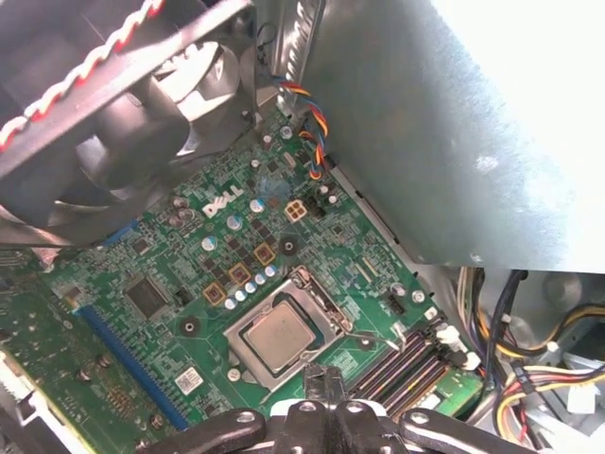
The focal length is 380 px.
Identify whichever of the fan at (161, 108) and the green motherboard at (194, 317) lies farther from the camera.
green motherboard
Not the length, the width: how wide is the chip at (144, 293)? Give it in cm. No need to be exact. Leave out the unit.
2
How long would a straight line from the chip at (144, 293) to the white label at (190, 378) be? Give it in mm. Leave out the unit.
57
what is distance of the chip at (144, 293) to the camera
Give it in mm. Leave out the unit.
217
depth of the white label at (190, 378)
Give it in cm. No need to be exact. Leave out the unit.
22
